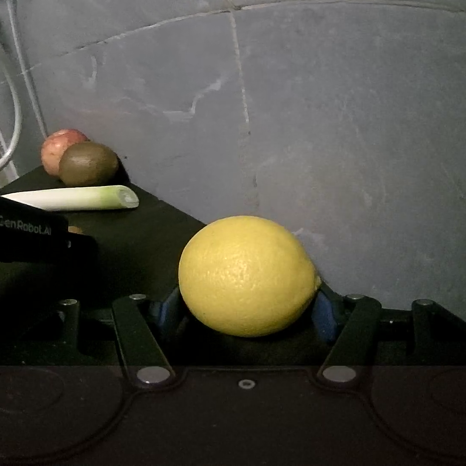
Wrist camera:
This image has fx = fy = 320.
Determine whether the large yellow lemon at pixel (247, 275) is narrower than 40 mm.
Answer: no
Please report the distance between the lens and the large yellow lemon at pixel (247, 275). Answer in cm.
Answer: around 11.4 cm
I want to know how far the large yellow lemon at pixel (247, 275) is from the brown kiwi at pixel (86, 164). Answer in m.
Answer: around 0.232 m
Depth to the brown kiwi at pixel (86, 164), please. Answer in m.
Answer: around 0.275 m
